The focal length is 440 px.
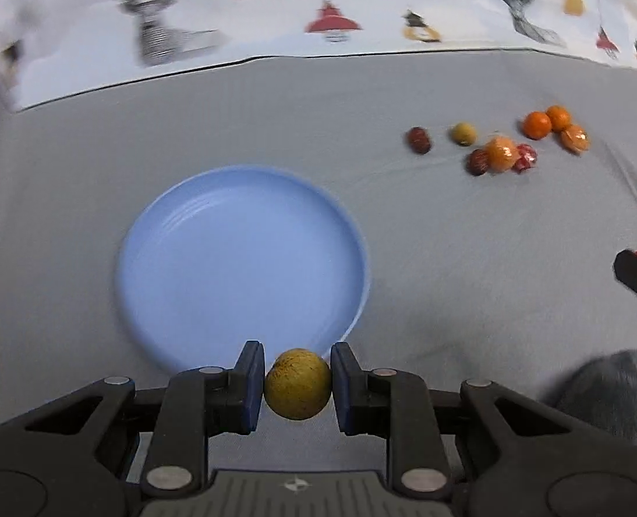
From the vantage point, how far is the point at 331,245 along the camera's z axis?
368mm

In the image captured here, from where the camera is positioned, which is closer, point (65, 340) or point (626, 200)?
point (65, 340)

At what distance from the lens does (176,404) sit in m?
0.083

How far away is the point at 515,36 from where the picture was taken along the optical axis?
61.4cm

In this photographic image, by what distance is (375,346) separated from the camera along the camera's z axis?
33.6 centimetres

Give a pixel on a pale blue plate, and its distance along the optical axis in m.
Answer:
(243, 267), 0.354 m

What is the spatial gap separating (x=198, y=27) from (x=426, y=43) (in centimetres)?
32.5

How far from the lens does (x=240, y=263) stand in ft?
1.165

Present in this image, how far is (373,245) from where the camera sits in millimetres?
385

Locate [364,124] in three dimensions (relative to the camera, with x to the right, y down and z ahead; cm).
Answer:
(5.2, -14.9, 46.5)

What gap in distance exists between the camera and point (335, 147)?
1.449 feet

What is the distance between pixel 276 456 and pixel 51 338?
203 millimetres

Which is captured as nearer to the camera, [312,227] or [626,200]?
[312,227]

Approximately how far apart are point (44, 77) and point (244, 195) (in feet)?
1.143

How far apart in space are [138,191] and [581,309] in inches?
17.68

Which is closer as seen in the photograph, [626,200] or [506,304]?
[506,304]

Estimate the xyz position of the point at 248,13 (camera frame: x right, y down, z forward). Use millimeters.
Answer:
(-94, -340, 525)

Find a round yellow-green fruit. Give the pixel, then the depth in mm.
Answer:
[298, 384], 122 mm

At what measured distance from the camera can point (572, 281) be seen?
1.273 feet
